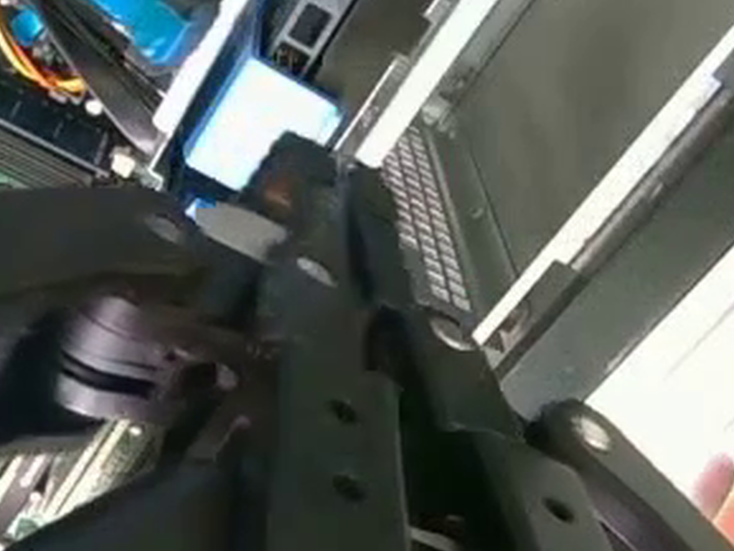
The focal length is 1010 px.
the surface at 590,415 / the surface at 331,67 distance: 98 mm.
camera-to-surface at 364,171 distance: 160 mm.
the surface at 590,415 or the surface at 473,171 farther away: The surface at 473,171.
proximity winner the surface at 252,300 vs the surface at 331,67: The surface at 252,300.
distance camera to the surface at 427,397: 114 mm.
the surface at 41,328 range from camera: 99 mm.
